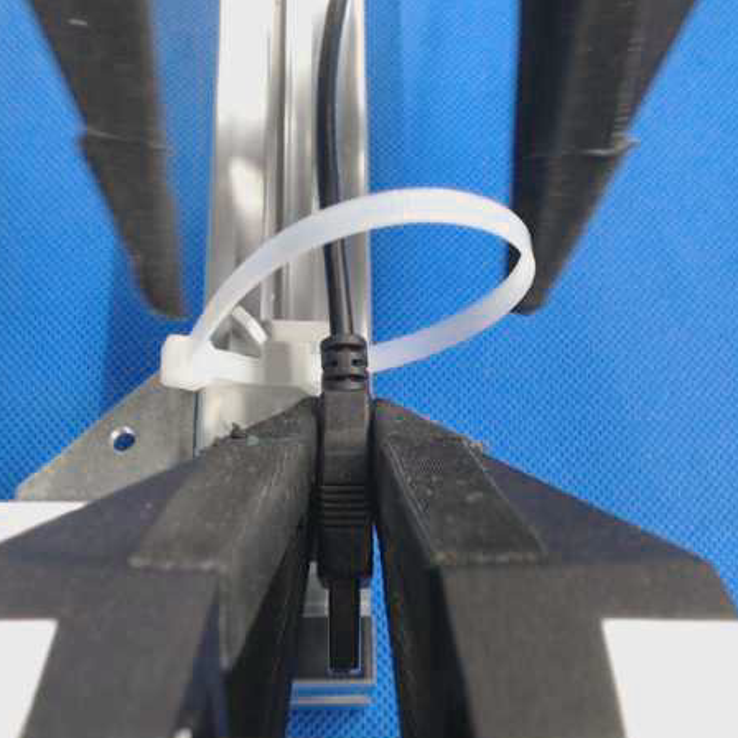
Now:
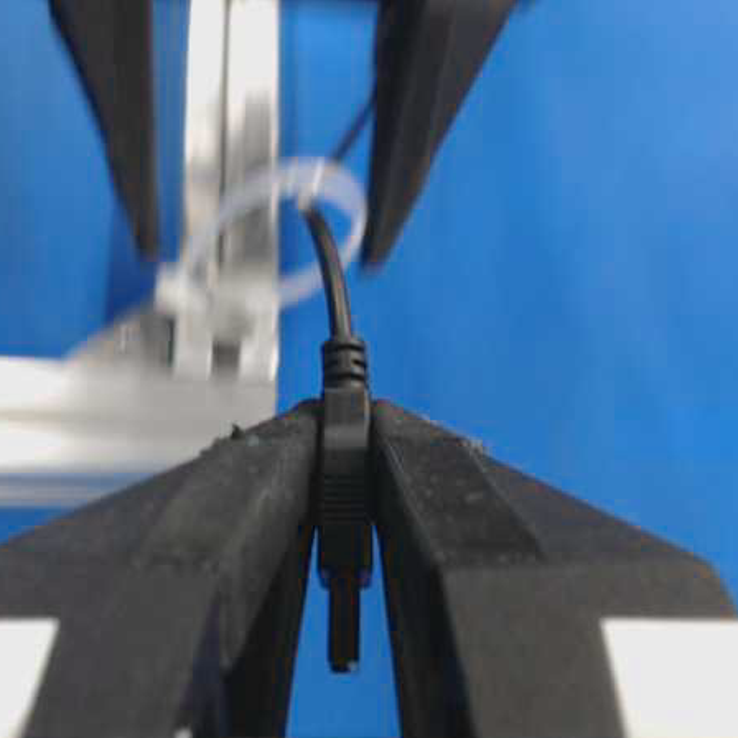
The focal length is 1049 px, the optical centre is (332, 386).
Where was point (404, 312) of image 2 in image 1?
[582, 339]
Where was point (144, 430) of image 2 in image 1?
hidden
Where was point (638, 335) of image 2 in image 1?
out of view
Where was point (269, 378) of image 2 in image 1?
hidden
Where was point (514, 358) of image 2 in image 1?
out of view
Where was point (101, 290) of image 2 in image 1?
[98, 332]
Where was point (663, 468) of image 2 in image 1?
out of view
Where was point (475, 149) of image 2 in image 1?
[681, 59]
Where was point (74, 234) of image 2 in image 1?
[58, 240]
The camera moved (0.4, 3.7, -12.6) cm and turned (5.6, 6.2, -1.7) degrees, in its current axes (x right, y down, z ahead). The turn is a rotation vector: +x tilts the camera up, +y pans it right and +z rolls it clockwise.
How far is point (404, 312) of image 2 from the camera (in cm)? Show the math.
In image 1: (582, 339)
Lens distortion: small
Corrected for the turn = (582, 339) rotated by (-5.6, -6.2, 1.7) degrees = (464, 447)
Parallax in y = 447 - 312 = 135 px
Pixels from centre = 447 - 386 = 61 px
Depth = (focal length · move down - pixels from centre · move ahead) / parallax = (1049 · 3.7 - 61 · (-12.6)) / 135 = (3881.3 - (-768.6)) / 135 = 4649.9 / 135 = 34.4 cm
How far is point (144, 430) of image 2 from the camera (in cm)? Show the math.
In image 1: hidden, so can't triangulate
Estimated depth ≈ 27.8 cm
